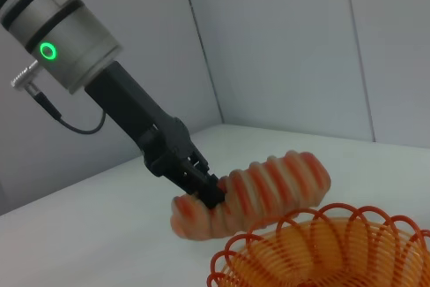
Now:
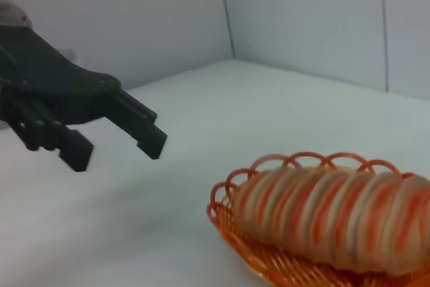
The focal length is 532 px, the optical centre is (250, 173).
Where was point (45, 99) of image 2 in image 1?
moved
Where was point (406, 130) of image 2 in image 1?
[396, 177]
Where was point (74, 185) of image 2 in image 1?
[76, 261]
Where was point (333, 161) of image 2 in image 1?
[325, 213]
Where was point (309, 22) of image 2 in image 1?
[293, 83]
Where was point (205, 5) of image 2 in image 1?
[193, 76]
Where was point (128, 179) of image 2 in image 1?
[129, 251]
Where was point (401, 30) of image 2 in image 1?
[380, 83]
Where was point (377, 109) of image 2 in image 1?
[366, 159]
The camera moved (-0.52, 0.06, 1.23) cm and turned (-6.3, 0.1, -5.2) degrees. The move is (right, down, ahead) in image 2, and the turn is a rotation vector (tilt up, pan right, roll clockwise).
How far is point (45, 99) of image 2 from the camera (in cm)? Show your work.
In image 1: it moved, so can't triangulate
Depth ≈ 37.3 cm
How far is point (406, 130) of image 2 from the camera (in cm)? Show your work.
In image 1: (396, 177)
Lens distortion: small
Corrected for the turn = (396, 177) rotated by (6.3, -0.1, 5.2) degrees = (397, 132)
Parallax in x = 397 - 406 = -9 px, too small to triangulate
Depth ≈ 56.8 cm
